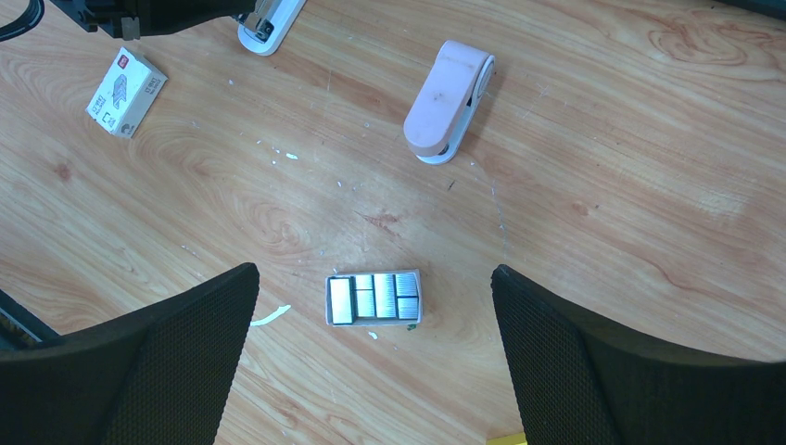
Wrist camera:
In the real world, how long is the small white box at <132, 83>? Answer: 5.7 centimetres
